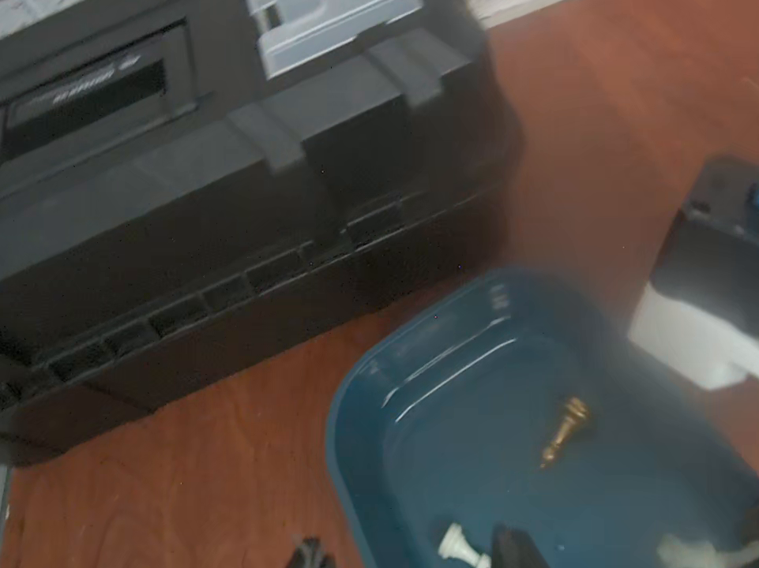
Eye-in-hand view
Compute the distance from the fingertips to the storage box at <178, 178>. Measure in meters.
Around 0.202m.
